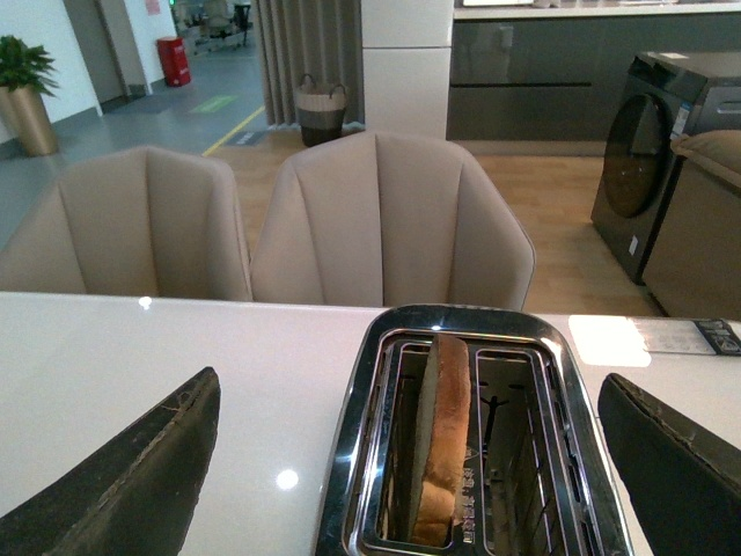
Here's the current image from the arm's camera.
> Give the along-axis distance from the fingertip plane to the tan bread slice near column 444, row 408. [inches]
Approximately 3.7 in
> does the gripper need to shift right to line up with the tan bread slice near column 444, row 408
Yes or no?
Yes
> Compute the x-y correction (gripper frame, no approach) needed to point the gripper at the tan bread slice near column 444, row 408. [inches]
Right 1.1 in, down 4.0 in
